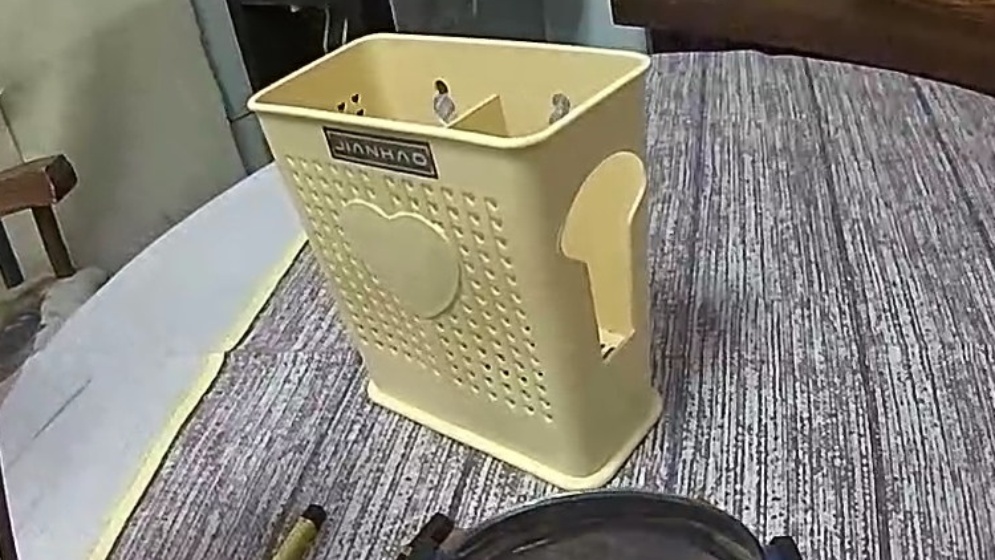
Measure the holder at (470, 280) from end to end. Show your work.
Actual size ≈ 16.7 cm
Opposite edges: (448, 36), (461, 440)
Size in pixels = sqrt((461 - 448)^2 + (440 - 36)^2) = 404 px
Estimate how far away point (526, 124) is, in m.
0.299
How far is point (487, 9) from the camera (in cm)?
89.4
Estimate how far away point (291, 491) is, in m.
0.335
